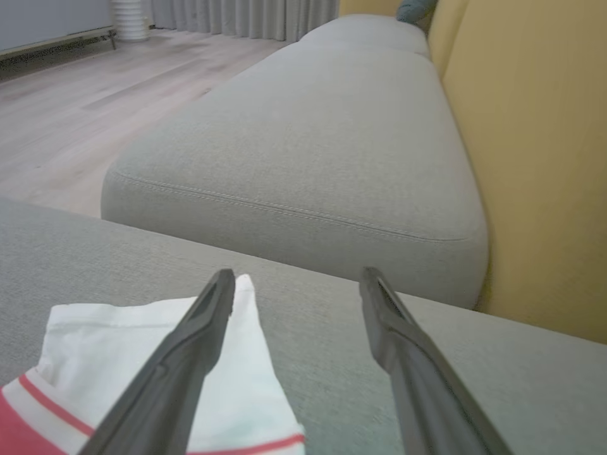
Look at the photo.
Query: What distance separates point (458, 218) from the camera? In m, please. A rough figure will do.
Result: I'd say 0.39 metres.
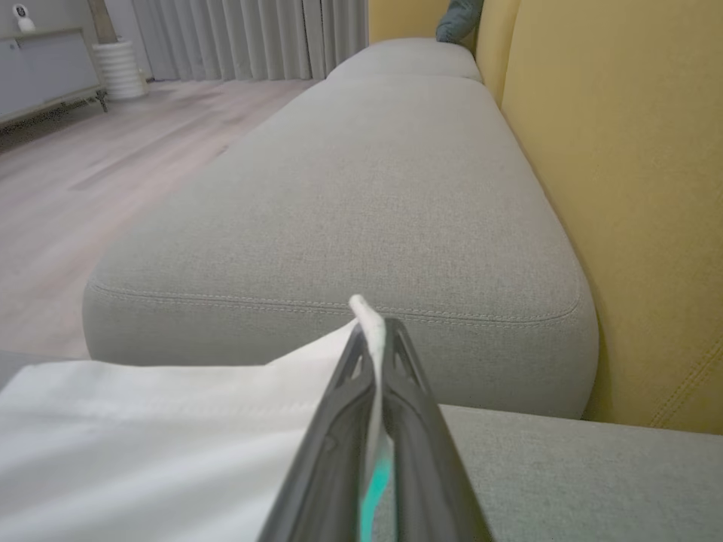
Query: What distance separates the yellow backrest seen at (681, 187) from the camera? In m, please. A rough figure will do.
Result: I'd say 0.29 metres.
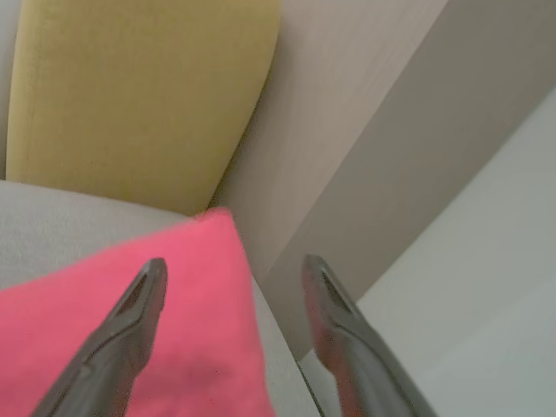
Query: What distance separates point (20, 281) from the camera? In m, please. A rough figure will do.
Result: I'd say 0.24 metres.
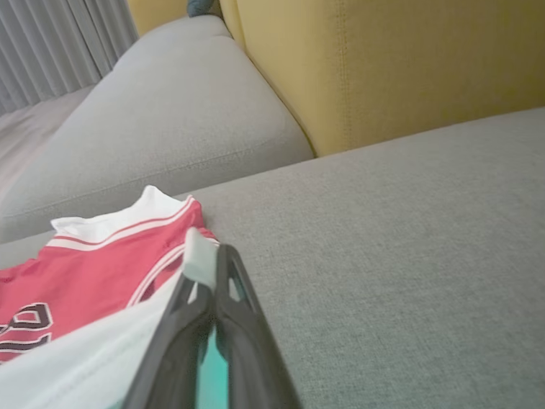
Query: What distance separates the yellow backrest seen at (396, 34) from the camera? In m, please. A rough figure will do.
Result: I'd say 0.44 metres.
